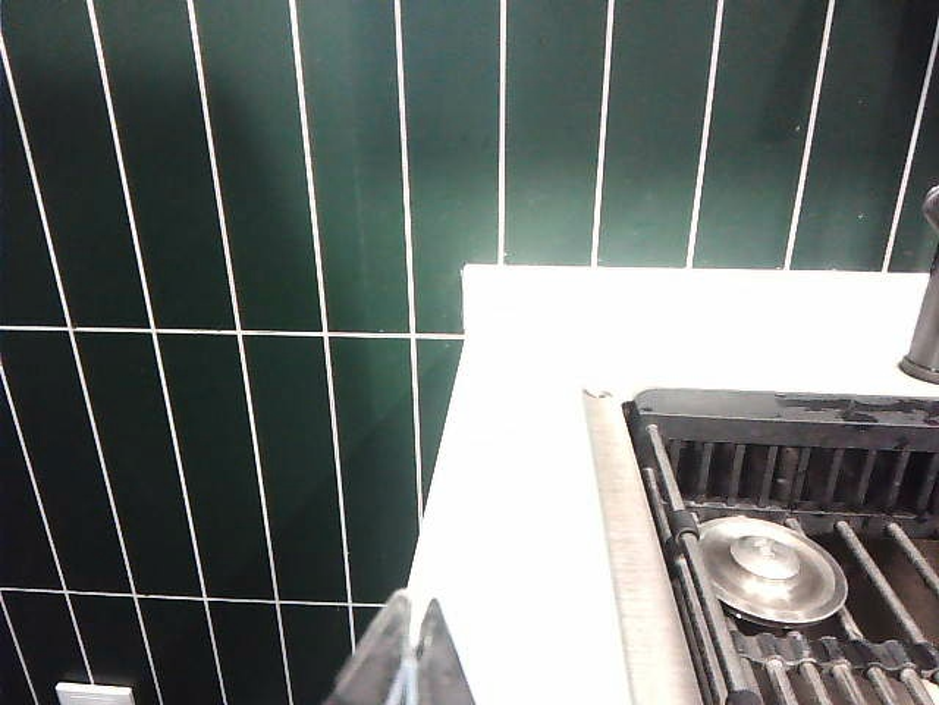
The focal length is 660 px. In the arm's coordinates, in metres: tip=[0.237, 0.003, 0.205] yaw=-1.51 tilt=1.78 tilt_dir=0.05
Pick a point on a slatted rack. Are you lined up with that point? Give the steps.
Slatted rack: pixel (793, 646)
Where the gripper would land if lowered straight down: below the picture
Error right in the picture ≈ 0.161 m
Error up in the picture ≈ 0.198 m
Picture right, in the arm's axes = (cos(yaw), sin(yaw)) = (cos(-1.51), sin(-1.51)) = (0.061, -0.998)
Picture up, in the arm's axes = (-sin(yaw), cos(yaw)) = (0.998, 0.061)
Move = error right × picture right + error up × picture up = 0.161 × (0.061, -0.998) + 0.198 × (0.998, 0.061) = (0.207, -0.149) m
New position = tip + move = (0.237, 0.003) + (0.207, -0.149) = (0.444, -0.146) m
Length of the move = √(0.207² + (-0.149)²) = 0.255 m
Lined up (within 0.02 m)? 0.255 ≥ 0.02, so no
